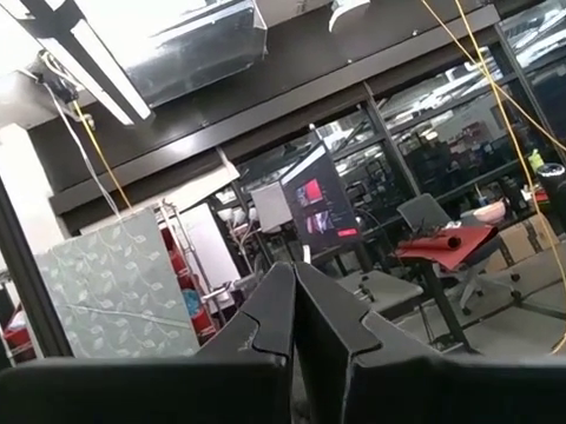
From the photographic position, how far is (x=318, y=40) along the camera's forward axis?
3735mm

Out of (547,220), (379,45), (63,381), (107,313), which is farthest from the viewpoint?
(379,45)

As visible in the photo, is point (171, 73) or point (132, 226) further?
point (171, 73)

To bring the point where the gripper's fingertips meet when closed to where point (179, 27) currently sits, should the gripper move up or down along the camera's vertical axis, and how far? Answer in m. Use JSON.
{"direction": "up", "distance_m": 1.392}

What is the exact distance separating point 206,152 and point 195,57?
2.794 ft

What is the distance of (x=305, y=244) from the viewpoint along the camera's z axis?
5.132ft

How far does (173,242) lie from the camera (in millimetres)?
2385

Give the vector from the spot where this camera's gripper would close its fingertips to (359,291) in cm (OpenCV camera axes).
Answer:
(25.4, 25.5, 122.1)

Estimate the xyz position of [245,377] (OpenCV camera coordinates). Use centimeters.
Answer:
(-0.3, 1.5, 3.4)

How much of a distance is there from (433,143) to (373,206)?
85.6 cm

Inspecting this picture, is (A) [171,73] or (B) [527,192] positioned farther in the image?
(A) [171,73]

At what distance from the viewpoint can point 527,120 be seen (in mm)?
3698

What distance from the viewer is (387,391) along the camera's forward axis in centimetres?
4.8

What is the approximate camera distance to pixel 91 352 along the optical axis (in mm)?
2134

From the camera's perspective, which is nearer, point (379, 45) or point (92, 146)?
point (92, 146)

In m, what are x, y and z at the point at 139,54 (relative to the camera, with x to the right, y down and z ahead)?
(-1.109, -1.215, 2.880)

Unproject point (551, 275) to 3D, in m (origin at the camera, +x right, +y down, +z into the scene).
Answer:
(2.179, 0.516, 3.222)

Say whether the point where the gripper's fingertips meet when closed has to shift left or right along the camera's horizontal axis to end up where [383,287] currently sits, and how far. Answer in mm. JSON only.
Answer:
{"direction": "right", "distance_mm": 325}

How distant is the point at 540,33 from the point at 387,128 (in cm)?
186.0

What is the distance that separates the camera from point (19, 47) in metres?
2.496

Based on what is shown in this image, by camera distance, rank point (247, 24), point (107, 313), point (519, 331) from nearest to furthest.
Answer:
point (107, 313), point (519, 331), point (247, 24)

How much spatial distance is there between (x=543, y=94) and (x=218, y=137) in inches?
125.39

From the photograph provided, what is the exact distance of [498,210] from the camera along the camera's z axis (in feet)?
8.128

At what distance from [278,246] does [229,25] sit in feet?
6.196

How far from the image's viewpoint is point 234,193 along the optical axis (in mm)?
3612

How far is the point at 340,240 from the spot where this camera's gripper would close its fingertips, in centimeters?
116.6

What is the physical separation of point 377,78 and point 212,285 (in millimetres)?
2522
